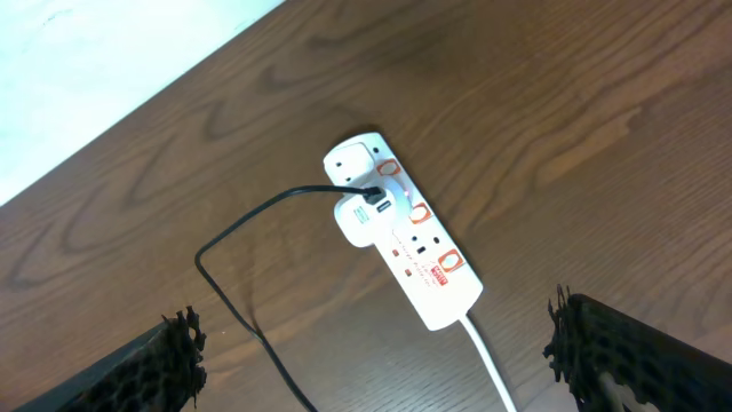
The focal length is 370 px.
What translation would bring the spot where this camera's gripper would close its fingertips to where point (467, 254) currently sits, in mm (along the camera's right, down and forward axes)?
(106, 16, 282)

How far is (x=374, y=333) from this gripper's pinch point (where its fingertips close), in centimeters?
30.4

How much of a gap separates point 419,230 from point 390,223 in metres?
0.036

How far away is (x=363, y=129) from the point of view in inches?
16.40

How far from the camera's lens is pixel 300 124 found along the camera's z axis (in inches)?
17.03

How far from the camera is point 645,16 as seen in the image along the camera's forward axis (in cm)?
37.7

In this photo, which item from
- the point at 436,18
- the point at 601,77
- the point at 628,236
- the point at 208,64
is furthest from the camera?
the point at 208,64

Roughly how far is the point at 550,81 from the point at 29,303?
68.0 cm

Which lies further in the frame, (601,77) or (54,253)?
(54,253)

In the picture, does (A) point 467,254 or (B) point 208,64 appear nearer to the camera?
(A) point 467,254

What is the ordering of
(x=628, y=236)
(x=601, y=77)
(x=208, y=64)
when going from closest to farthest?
1. (x=628, y=236)
2. (x=601, y=77)
3. (x=208, y=64)

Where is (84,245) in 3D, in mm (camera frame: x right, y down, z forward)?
(-354, 52, 467)

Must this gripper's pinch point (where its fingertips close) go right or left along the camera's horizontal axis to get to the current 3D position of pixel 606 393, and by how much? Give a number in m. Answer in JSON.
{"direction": "right", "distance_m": 0.049}

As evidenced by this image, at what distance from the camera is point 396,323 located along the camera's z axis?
37.9 centimetres

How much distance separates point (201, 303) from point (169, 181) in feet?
0.510

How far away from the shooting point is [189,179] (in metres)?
0.451

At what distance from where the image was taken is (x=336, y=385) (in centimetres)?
38.2

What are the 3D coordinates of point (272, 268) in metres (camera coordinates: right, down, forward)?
(-0.100, 0.071, 0.414)

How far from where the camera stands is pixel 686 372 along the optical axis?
5.9 centimetres

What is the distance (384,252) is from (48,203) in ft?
1.500

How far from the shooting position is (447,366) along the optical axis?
363 millimetres

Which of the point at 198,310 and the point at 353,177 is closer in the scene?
the point at 353,177

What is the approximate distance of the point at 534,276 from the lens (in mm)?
361

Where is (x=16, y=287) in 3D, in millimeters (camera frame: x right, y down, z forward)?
(-450, 109, 478)

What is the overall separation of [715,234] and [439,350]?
275mm

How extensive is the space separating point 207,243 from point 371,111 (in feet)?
0.798

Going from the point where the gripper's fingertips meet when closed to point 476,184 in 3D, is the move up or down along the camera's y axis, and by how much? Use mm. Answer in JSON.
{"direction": "up", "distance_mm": 55}
